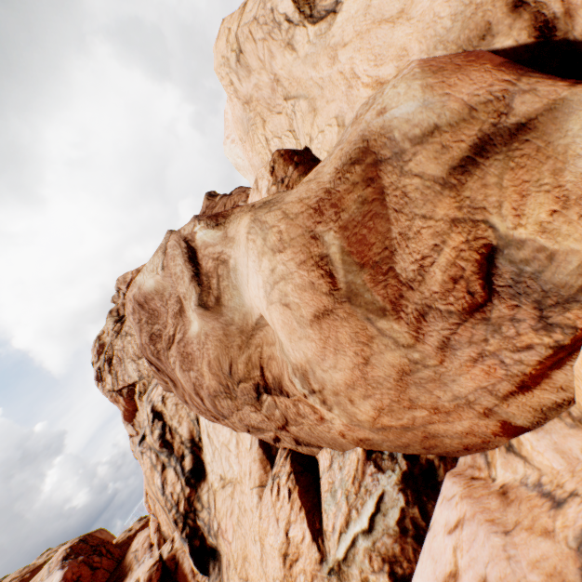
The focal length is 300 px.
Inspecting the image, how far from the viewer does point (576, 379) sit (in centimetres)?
465

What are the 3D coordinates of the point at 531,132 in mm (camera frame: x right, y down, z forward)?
(3974, -2625, 4962)

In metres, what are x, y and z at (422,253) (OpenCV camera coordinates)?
(2.38, -0.68, 5.42)

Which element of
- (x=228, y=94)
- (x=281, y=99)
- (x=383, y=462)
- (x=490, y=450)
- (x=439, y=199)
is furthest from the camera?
(x=228, y=94)

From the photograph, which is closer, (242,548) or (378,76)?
(378,76)

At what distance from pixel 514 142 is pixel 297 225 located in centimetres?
401

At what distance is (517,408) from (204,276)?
8.38 m

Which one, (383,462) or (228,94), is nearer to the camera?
(383,462)

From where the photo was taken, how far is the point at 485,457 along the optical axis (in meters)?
6.34

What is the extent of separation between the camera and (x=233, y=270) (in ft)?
28.3

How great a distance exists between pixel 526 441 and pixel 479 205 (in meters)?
4.41

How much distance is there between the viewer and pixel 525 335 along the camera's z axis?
468 cm

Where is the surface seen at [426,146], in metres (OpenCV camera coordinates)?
(2.53, -2.71, 5.60)

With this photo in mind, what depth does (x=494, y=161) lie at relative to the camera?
16.9 ft

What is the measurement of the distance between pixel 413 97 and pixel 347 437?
304 inches

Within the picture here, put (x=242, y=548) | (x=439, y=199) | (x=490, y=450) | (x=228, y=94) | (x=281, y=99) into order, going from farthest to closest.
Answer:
1. (x=228, y=94)
2. (x=281, y=99)
3. (x=242, y=548)
4. (x=490, y=450)
5. (x=439, y=199)

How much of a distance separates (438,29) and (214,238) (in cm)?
748

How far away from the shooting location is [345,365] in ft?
20.4

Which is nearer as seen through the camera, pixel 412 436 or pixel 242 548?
pixel 412 436

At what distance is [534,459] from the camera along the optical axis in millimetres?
5292

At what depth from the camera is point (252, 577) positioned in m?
9.42

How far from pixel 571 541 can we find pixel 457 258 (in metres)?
3.93

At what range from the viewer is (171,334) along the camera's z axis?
12.1m
